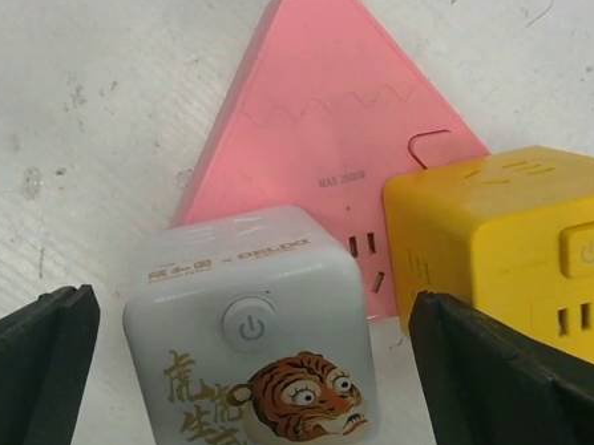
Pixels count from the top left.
To find the yellow cube socket at pixel (536, 230) in a copy of this photo flipped top-to-bottom, should you look on the right or left?
A. left
B. right
Answer:
B.
Suppose the round cartoon-animal sticker at pixel (302, 401) slid a tiny bit right within the picture. Would its on-screen distance from the yellow cube socket at pixel (536, 230) grow?
A. yes
B. no
Answer:
B.
